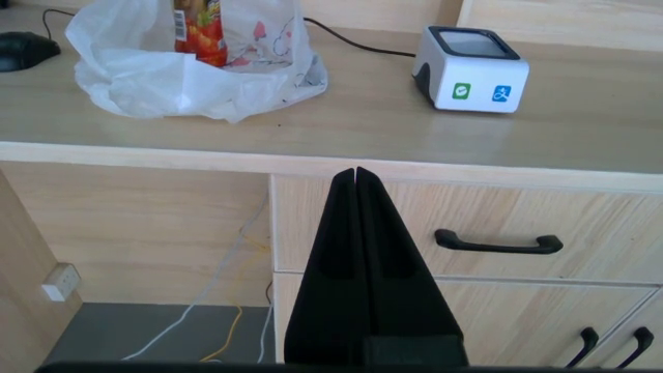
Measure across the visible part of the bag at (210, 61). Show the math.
Real size ≈ 24.7 cm
Edges: (81, 61), (321, 61)
Apparent size = 321 - 81 = 240 px
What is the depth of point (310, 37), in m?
0.534
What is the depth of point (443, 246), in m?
0.342
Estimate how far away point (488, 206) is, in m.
0.329
